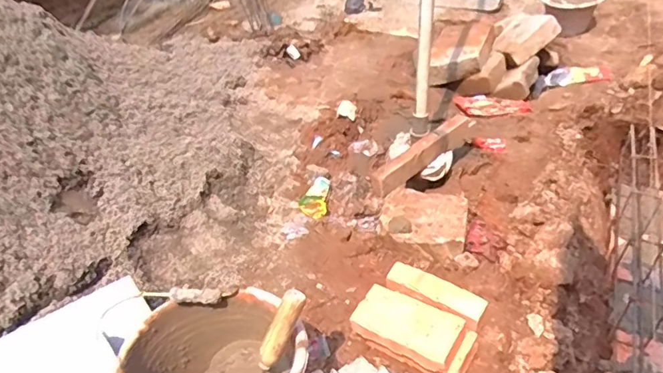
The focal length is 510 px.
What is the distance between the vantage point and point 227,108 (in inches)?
60.15

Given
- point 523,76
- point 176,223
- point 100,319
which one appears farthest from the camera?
point 523,76

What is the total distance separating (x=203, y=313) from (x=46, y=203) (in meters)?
0.382

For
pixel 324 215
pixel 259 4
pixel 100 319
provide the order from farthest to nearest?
pixel 259 4
pixel 324 215
pixel 100 319

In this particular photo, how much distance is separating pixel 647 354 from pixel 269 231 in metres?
0.846

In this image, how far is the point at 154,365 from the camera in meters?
0.818

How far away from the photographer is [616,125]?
1.486 metres

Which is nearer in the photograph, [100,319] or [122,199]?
[100,319]

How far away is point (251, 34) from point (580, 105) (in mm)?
1234

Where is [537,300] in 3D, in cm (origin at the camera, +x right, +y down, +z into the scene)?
(40.6, 22.5, 100.5)

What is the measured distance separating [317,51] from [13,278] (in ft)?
4.387

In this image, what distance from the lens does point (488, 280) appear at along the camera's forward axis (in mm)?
1071

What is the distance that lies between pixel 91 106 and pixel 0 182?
0.281 meters

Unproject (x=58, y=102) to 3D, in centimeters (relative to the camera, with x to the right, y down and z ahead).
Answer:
(-57.7, -17.8, 105.4)

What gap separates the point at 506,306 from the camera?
3.329 feet

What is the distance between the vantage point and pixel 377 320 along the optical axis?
0.923m

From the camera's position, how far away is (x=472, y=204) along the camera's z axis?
1.252 metres

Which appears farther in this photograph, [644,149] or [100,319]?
[644,149]

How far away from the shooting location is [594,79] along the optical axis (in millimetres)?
1690

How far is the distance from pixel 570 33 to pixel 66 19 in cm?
196.5

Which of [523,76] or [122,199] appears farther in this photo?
[523,76]

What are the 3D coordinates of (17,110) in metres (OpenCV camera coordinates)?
(-0.610, -0.149, 0.967)

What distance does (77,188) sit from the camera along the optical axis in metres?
0.998
